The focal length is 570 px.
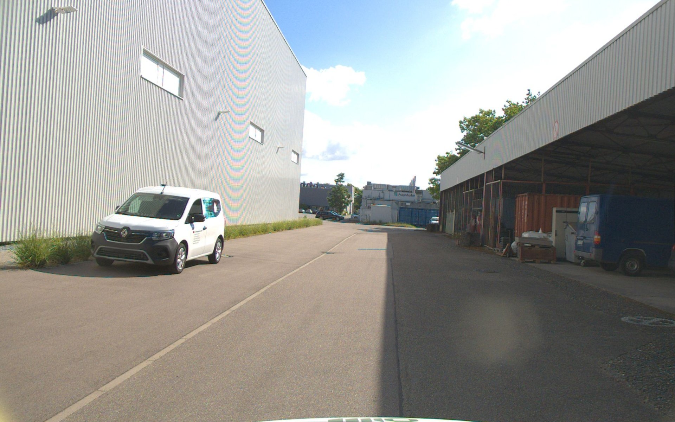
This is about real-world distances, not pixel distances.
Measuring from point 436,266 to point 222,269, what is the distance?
267 inches

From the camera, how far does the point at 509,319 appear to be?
859 cm

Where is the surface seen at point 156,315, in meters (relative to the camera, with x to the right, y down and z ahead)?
(-2.59, 1.43, 7.91)

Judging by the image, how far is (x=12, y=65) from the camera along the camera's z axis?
44.7ft

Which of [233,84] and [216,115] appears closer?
[216,115]

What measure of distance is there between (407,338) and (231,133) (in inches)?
1066

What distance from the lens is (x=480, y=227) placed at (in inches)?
1421

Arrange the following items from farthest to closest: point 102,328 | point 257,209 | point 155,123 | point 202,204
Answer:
point 257,209, point 155,123, point 202,204, point 102,328

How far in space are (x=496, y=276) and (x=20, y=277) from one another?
36.0ft

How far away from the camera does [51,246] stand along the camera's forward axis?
11526 mm

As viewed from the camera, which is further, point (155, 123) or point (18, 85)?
point (155, 123)

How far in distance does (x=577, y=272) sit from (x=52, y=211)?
1518 centimetres

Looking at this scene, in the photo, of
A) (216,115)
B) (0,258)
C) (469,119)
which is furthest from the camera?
(469,119)

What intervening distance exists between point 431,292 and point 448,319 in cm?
305

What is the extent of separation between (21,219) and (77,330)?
9.09 metres

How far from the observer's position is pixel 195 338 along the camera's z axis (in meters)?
6.85

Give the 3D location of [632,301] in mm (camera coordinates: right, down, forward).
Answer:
(5570, 1729, 10923)

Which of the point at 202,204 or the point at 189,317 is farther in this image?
the point at 202,204

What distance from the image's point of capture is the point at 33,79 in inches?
568

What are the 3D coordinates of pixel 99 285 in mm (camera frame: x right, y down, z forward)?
(-4244, 1300, 9905)

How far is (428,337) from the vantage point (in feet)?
23.7

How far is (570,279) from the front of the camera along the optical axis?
1484 centimetres

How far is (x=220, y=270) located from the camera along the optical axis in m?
13.6
